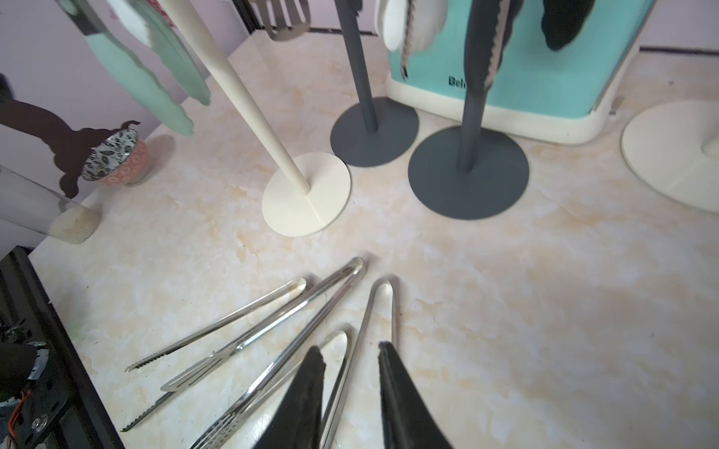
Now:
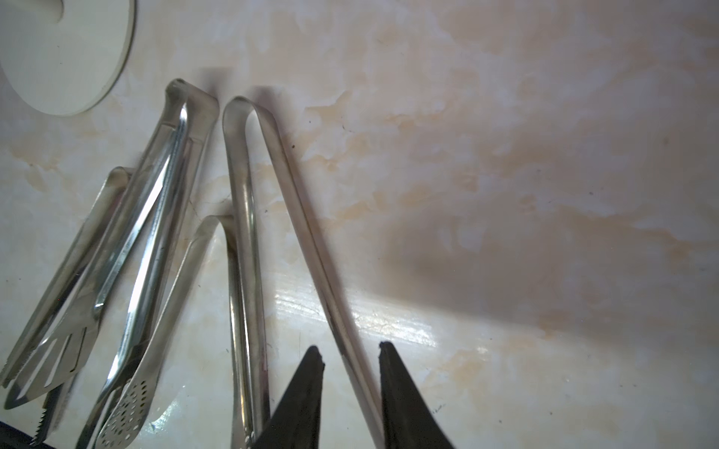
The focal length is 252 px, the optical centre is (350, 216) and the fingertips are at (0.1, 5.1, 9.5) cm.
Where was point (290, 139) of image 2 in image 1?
[400, 309]
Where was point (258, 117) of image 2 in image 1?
[391, 291]
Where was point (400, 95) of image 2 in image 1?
[471, 318]
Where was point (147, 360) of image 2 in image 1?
[250, 406]
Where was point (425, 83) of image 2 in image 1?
[486, 320]
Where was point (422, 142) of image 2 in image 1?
[478, 352]
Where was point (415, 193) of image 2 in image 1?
[468, 382]
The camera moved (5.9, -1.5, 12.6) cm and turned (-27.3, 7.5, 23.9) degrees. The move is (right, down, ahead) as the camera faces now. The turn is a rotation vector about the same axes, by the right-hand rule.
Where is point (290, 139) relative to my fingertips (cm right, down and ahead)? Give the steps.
In image 1: (400, 309)
Lens distortion: small
Without the rotation = (400, 309) rotated by (27.3, -7.5, -23.9) degrees = (372, 168)
Disparity in x = 372 − 290 = 82 px
Pixels from centre = 372 − 350 = 22 px
Depth = (focal length × move right − pixels from centre × move ahead) ÷ disparity = (252 × 5.9 − 22 × 12.6) ÷ 82 = (1486.8 − 277.2) ÷ 82 = 1209.6 ÷ 82 = 14.8 cm
Right of the camera ≈ -3.5 cm
Down from the camera ≈ -4.2 cm
From the fingertips = (right, down, depth) − fingertips = (-3.5, -4.2, 14.8) − (0.1, 5.1, 9.5) = (-3.6, -9.3, 5.3) cm
If I closed now, would that point be between the fingertips? no
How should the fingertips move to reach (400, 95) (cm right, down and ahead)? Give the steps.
In image 1: (471, 318)
Lens distortion: small, but non-square pixels can throw off triangulation
Estimated depth ≈ 13.6 cm
Right of the camera ≈ 2.7 cm
Down from the camera ≈ -6.1 cm
From the fingertips = (right, down, depth) − fingertips = (2.7, -6.1, 13.6) − (0.1, 5.1, 9.5) = (2.6, -11.2, 4.1) cm
If I closed now, would that point be between the fingertips? no
